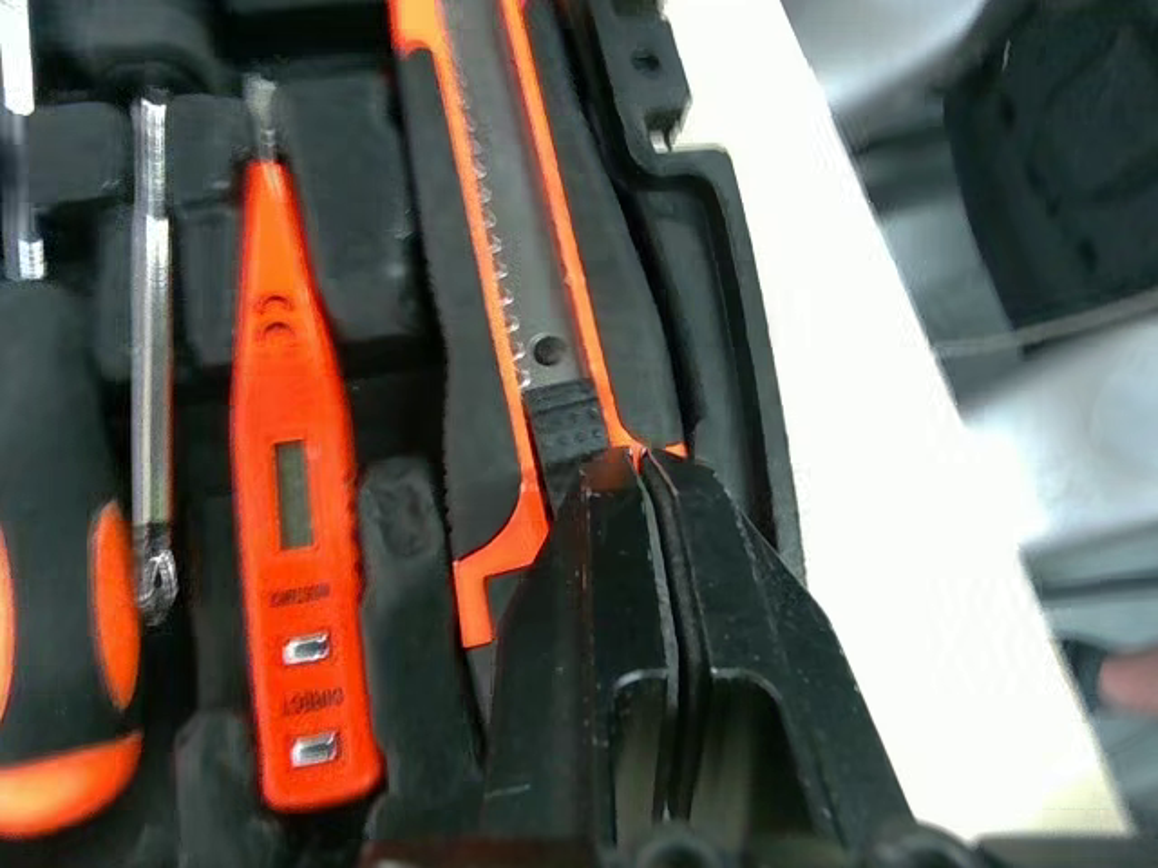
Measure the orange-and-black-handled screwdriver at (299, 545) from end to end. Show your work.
Actual span ≈ 11.6 cm
Opposite edges: (257, 78), (324, 807)
Span in pixels = √((324 - 257)² + (807 - 78)²) = 732 px
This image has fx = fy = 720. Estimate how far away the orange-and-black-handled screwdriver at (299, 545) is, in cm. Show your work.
Distance = focal length · actual span / span in pixels = 720 · 11.6 / 732 = 11.4 cm
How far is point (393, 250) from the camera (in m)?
0.113
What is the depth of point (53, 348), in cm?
10.8
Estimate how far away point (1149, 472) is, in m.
0.284
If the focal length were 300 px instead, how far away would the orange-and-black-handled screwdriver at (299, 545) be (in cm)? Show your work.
Distance = focal length · actual span / span in pixels = 300 · 11.6 / 732 = 4.8 cm
